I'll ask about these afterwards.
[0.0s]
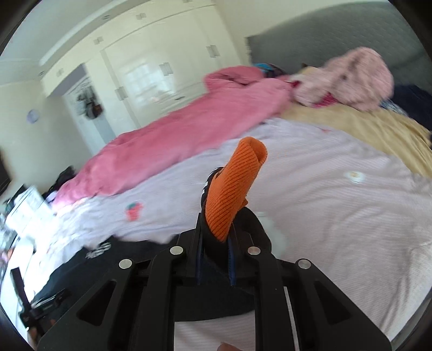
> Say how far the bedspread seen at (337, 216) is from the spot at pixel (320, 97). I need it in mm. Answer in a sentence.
It comes to 589 millimeters.
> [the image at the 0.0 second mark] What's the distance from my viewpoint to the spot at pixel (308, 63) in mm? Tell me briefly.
Roughly 863 millimeters.
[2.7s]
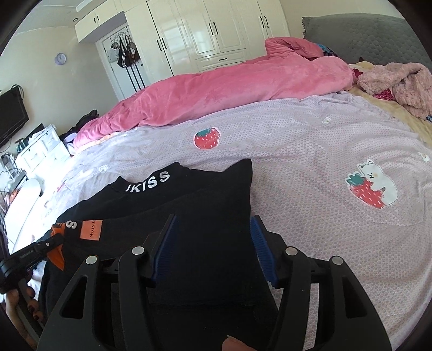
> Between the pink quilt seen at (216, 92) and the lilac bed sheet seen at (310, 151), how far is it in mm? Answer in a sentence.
They're about 288 millimeters apart.
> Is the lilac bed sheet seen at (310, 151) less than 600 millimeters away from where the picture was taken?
yes
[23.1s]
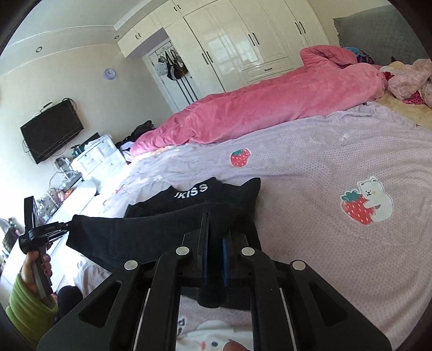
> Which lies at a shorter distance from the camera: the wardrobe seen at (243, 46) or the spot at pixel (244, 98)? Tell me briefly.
The spot at pixel (244, 98), by the look of it.
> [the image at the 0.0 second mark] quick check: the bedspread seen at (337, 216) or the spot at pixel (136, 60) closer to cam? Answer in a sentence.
The closer one is the bedspread seen at (337, 216).
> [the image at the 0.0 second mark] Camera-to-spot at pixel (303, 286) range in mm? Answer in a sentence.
The camera is 49 millimeters from the spot at pixel (303, 286).
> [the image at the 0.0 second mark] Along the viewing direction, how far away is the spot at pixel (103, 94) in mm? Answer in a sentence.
The depth is 1958 millimeters.
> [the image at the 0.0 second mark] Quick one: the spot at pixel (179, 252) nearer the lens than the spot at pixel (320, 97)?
yes
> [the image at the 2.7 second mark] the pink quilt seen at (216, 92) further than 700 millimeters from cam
no
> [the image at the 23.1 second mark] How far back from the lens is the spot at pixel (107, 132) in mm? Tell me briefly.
1927 millimeters or so.
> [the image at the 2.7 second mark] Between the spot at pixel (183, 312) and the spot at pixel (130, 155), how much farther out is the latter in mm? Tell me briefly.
Approximately 296 millimeters.
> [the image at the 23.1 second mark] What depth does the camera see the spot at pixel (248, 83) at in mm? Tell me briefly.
2286 millimeters, roughly.
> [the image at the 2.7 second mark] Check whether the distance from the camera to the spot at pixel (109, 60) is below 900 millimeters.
no
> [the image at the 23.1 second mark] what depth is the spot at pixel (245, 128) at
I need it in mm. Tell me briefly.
Maybe 503 millimeters.
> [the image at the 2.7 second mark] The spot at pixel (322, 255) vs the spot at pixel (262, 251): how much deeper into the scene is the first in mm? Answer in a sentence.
I'd say 37 millimeters.
